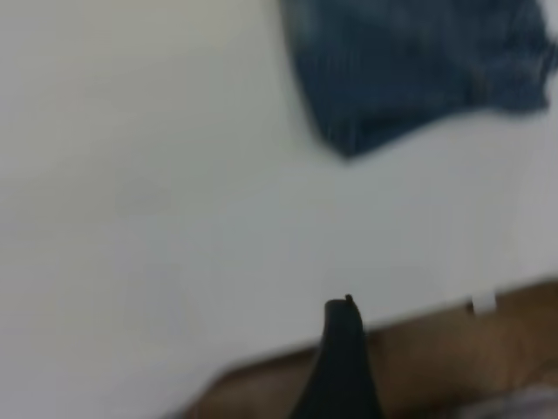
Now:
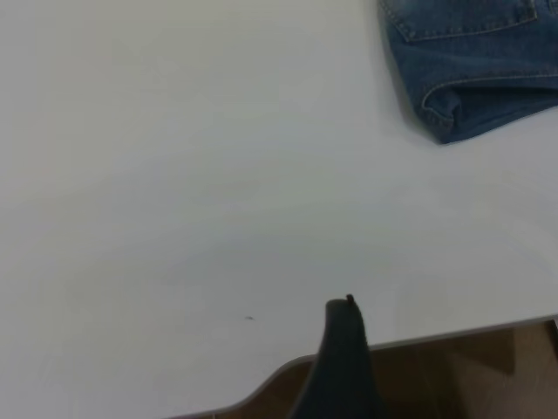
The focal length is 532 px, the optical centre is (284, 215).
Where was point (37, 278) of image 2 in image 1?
out of view
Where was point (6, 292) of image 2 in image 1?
out of view
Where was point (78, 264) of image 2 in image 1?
out of view
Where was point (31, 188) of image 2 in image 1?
out of view
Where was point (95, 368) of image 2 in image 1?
out of view
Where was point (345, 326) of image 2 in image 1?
on the gripper
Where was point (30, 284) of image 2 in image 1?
out of view
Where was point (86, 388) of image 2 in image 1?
out of view
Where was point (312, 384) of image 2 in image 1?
on the gripper
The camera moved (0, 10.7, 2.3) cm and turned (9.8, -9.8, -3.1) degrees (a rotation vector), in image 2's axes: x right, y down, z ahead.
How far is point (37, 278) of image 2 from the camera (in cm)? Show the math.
Same point in image 1: out of view, so can't triangulate
Depth by eye ≈ 38.5 cm
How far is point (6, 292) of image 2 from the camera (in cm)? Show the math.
Same point in image 1: out of view, so can't triangulate
Depth by eye ≈ 38.0 cm
